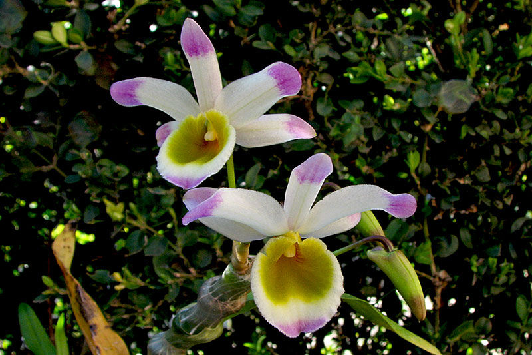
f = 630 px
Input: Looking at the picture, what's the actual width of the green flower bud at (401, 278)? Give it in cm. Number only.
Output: 0.6
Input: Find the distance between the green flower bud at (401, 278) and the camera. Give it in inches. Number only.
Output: 6.7
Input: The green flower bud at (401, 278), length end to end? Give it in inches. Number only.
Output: 0.9
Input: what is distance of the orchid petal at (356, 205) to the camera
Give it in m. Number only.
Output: 0.163
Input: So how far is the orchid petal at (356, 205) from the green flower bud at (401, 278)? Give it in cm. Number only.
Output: 2.4
